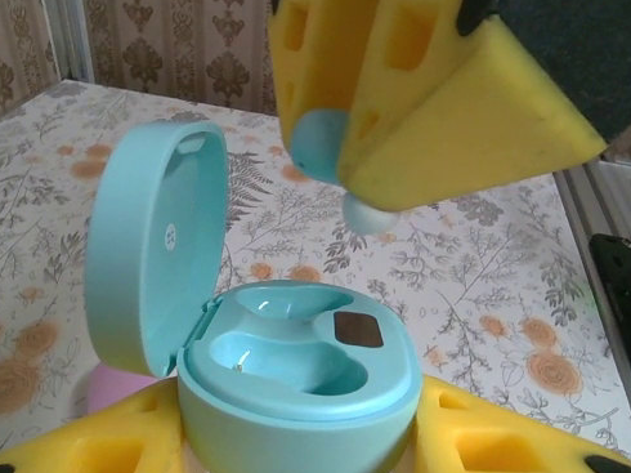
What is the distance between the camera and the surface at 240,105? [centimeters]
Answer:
77.1 centimeters
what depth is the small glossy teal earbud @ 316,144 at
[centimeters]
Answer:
9.9 centimeters
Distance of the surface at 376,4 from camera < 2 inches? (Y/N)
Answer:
N
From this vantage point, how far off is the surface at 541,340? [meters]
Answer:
0.423 meters
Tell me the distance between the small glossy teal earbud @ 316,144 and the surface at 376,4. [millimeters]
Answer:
32 millimeters
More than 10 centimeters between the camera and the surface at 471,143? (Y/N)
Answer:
N
